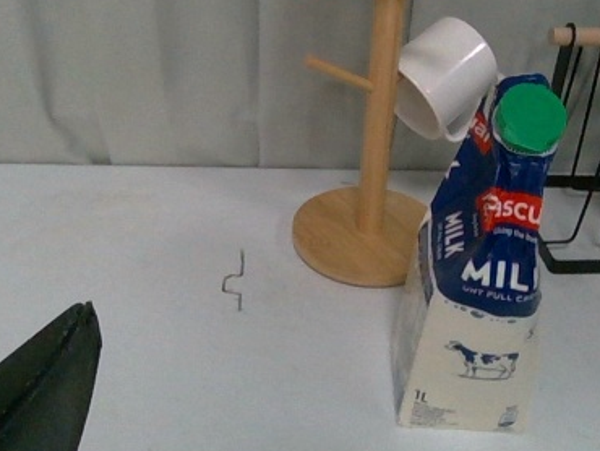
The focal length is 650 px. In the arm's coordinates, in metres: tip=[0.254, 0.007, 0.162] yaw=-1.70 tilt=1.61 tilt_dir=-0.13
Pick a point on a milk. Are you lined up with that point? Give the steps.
Milk: pixel (475, 262)
Going straight down, the gripper lands: below the picture
Gap right in the picture ≈ 0.081 m
Gap up in the picture ≈ 0.169 m
Picture right, in the arm's axes = (cos(yaw), sin(yaw)) = (cos(-1.70), sin(-1.70)) = (-0.129, -0.992)
Picture up, in the arm's axes = (-sin(yaw), cos(yaw)) = (0.992, -0.129)
Move = gap right × picture right + gap up × picture up = 0.081 × (-0.129, -0.992) + 0.169 × (0.992, -0.129) = (0.157, -0.102) m
Goal = tip + move = (0.254, 0.007) + (0.157, -0.102) = (0.411, -0.095) m
Length of the move = √(0.157² + (-0.102)²) = 0.187 m
Lined up (within 0.02 m)? 0.187 ≥ 0.02, so no
